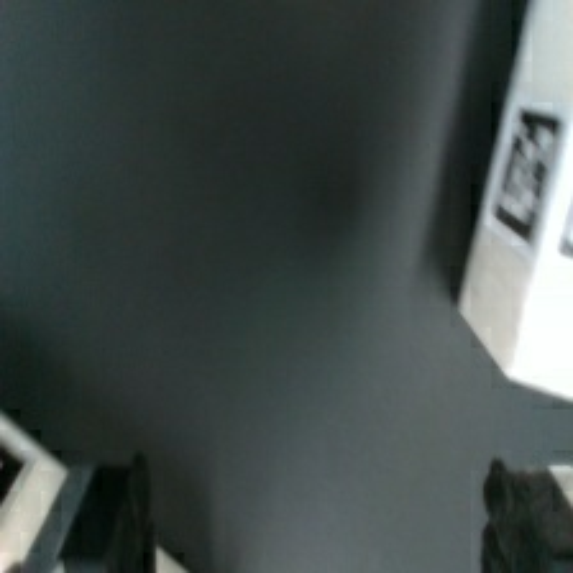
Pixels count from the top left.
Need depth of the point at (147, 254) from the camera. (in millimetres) 130
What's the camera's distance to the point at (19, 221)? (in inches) 5.0
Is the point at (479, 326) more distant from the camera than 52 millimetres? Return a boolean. true
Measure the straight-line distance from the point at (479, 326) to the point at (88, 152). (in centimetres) 12.5
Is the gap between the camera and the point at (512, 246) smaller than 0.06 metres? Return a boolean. false
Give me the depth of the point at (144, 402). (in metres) 0.138
